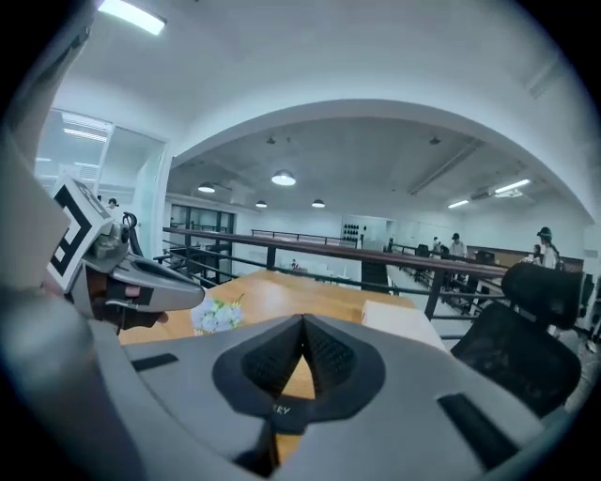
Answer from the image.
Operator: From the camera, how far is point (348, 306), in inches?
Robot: 23.4 inches
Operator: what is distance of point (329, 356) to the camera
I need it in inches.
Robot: 2.8 inches
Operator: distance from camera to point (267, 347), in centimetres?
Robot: 6.4 centimetres
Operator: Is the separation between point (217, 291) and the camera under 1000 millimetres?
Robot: yes
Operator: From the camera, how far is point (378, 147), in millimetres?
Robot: 2735 millimetres
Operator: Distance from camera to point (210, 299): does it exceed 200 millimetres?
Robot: yes
